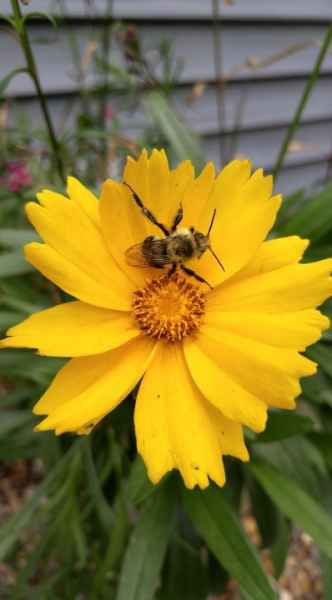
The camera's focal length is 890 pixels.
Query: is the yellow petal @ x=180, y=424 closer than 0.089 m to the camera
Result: Nope.
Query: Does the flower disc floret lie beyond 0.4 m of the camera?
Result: Nope.
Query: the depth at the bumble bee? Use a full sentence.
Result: As far as I can tell, the bumble bee is 0.145 m from the camera.
